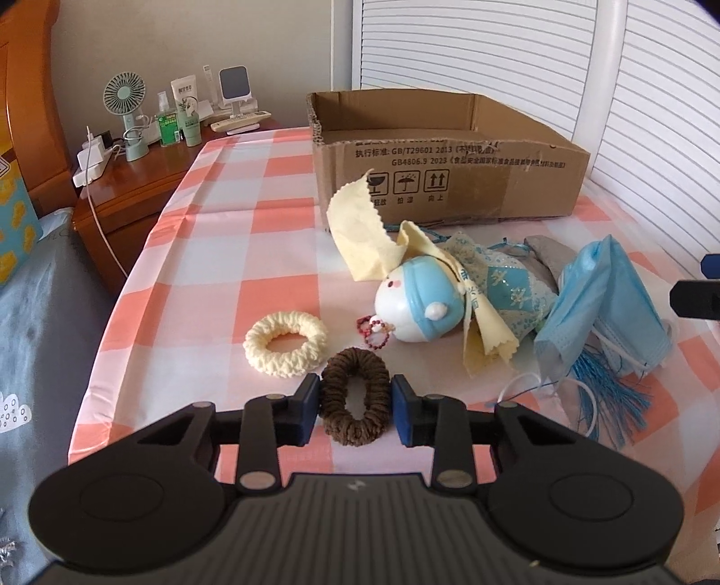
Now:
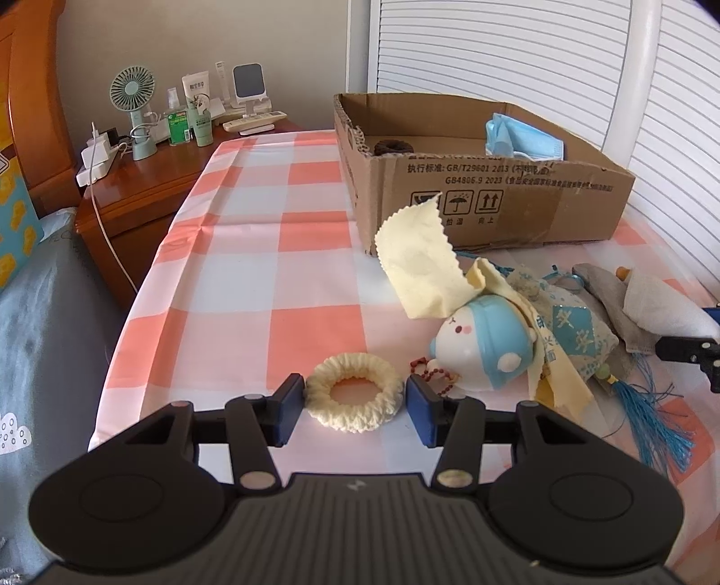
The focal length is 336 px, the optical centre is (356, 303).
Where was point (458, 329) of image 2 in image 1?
[390, 284]
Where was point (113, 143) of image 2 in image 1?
[107, 145]
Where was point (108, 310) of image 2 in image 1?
[102, 300]
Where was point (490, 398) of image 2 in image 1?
[428, 352]
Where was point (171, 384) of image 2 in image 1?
[153, 344]
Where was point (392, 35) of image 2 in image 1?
[373, 34]
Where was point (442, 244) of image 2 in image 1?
[369, 210]
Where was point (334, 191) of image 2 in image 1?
[304, 181]
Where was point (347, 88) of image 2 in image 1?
[332, 87]
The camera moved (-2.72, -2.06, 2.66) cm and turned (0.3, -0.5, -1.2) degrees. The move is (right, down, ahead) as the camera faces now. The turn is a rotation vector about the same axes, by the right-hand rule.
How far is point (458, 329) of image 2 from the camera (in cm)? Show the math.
In image 1: (390, 284)
Lens distortion: small
Without the rotation = (390, 284) rotated by (-0.3, 0.5, 1.2) degrees = (393, 286)
Shift in x = 393 − 458 = -65 px
Pixels from centre = 393 − 356 = 37 px
Depth = (focal length × move right − pixels from centre × move ahead) ÷ shift = (336 × (-2.72) − 37 × 2.66) ÷ (-65) = (-913.92 − 98.42) ÷ (-65) = -1012.34 ÷ (-65) = 15.6 cm
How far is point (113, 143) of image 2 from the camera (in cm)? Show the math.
In image 1: (107, 145)
Lens distortion: too large to triangulate
Depth by eye ≈ 56.4 cm
